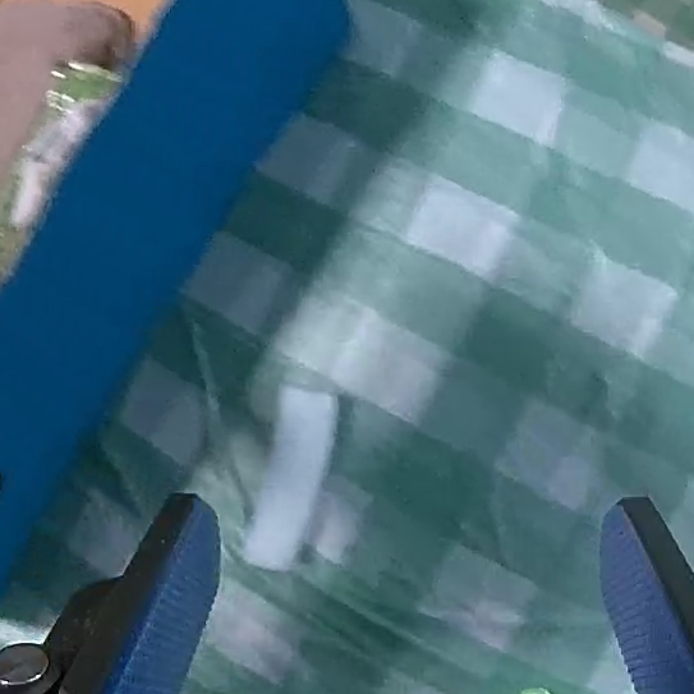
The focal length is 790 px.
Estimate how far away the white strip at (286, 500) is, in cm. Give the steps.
Real span ≈ 6.8 cm
Opposite edges: (269, 569), (314, 390)
Span in pixels = √((314 - 269)² + (569 - 390)²) = 185 px
Depth = focal length · real span / span in pixels = 790 · 6.8 / 185 = 29.0 cm
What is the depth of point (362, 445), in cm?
29.0
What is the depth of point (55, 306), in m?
0.229
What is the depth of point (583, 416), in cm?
28.0
